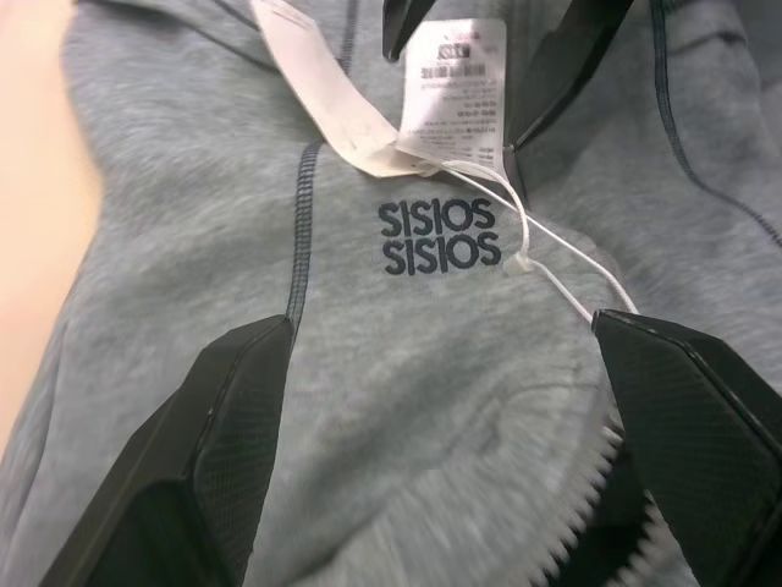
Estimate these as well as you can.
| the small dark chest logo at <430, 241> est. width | 3.6 centimeters |
